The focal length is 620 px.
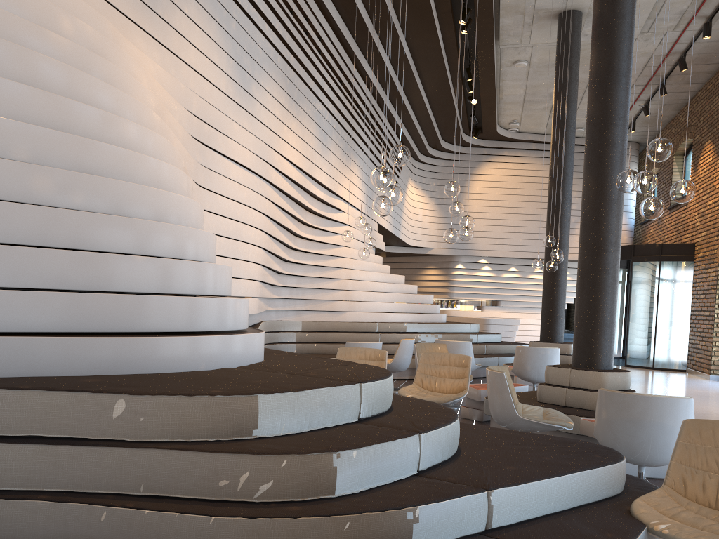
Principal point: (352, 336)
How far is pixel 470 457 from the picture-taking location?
2.89 metres

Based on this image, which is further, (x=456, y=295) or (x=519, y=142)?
(x=456, y=295)

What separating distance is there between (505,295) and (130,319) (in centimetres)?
1735

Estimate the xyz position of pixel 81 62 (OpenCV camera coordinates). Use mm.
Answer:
(-1389, -1406, 3180)

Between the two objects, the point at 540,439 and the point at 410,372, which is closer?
the point at 540,439

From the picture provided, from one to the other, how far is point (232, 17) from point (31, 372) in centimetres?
433

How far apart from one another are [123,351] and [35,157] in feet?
3.11

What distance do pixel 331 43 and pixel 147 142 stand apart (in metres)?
6.48

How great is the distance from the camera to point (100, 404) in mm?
2185

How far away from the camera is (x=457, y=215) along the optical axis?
6864 mm

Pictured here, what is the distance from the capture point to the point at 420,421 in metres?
2.80

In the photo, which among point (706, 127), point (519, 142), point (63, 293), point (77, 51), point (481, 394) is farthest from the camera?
point (519, 142)

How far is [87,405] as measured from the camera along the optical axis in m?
2.18

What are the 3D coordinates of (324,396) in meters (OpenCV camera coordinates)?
(-0.11, 0.24, 2.53)

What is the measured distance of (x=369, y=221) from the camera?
1195 centimetres

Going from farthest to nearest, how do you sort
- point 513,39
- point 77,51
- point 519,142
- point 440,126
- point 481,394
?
1. point 519,142
2. point 440,126
3. point 513,39
4. point 481,394
5. point 77,51

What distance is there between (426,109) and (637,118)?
587 cm

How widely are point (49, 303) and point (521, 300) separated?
1793cm

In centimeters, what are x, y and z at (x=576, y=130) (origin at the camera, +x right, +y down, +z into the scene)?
(605, -556, 1669)

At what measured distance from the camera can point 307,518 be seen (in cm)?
205

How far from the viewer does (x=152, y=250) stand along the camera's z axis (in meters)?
3.01

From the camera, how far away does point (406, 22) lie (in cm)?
995

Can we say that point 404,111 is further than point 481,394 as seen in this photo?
Yes
